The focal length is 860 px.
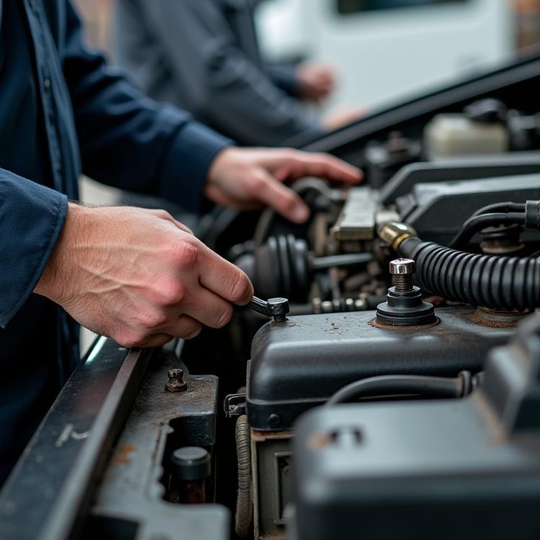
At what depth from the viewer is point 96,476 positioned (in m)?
0.71

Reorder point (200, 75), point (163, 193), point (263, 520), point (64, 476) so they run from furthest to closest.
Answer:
point (200, 75)
point (163, 193)
point (263, 520)
point (64, 476)

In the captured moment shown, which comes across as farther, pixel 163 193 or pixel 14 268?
pixel 163 193

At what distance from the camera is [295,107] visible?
8.82 ft

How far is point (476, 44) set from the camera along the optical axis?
4.86 metres

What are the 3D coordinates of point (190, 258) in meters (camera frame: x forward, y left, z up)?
(0.93, 0.09, 0.01)

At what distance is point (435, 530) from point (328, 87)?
268 centimetres

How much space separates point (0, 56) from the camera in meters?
1.11

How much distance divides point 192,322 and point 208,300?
0.12 feet

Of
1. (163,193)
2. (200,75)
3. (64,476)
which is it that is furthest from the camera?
(200,75)

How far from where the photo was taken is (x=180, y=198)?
1.57 metres

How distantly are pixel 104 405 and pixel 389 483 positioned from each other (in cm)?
35

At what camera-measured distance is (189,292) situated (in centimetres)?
94

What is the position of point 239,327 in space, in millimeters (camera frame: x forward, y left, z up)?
(1304, 46, -86)

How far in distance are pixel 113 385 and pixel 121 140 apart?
775 millimetres

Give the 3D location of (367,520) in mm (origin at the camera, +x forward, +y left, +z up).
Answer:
(554, -62, -159)

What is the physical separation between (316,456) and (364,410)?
71 mm

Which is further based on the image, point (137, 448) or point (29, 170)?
point (29, 170)

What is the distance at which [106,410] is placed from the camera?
795 mm

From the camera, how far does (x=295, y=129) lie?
2.57m

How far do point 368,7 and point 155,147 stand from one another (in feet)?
11.6

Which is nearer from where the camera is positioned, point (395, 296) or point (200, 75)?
point (395, 296)

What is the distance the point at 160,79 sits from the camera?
2.62 metres
